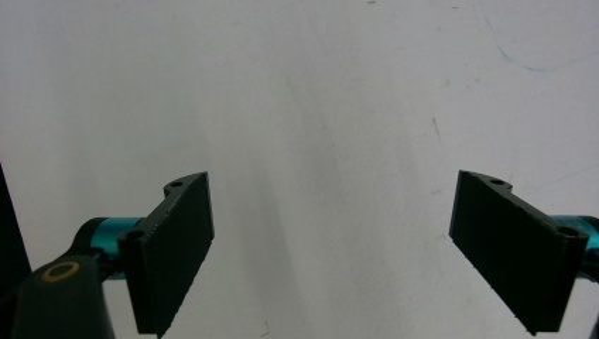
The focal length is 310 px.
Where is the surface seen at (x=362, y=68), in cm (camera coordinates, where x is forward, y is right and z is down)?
(19.0, 3.9, -6.2)

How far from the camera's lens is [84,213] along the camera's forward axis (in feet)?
0.524

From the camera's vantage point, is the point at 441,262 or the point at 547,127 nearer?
the point at 441,262

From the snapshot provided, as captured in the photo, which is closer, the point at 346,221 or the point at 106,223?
the point at 106,223

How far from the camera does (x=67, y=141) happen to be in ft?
0.531

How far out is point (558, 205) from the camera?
202mm

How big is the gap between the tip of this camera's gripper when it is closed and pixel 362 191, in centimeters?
7.6

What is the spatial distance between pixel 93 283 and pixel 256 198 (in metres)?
0.122

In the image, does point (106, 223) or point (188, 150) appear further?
point (188, 150)

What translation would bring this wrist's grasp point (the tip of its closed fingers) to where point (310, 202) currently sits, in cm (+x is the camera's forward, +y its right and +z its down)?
(6.5, -0.2, 1.3)

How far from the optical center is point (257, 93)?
0.179 m

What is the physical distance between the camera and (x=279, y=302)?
0.170 m

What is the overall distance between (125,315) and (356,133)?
0.530 feet

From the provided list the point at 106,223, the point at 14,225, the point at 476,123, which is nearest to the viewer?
the point at 106,223

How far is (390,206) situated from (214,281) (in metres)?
0.110

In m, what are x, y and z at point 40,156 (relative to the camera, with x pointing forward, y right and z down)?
(0.159, -0.135, -0.007)

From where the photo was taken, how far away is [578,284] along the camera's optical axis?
199 millimetres

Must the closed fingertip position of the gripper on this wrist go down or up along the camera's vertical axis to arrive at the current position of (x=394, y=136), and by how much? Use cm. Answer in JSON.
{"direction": "up", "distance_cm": 2.7}

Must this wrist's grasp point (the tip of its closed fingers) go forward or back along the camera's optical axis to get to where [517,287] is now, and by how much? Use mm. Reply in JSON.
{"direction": "back", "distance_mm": 38}

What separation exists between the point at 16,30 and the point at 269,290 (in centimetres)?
19.5

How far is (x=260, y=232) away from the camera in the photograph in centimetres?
17.2

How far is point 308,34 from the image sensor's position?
187 millimetres

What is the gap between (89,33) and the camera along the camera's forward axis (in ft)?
0.552

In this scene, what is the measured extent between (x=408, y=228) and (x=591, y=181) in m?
0.136

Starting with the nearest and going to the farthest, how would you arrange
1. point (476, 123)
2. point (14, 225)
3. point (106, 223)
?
point (106, 223), point (14, 225), point (476, 123)

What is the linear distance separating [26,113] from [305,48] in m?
0.156

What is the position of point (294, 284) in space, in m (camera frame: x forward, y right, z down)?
(0.172, -0.002, 0.065)
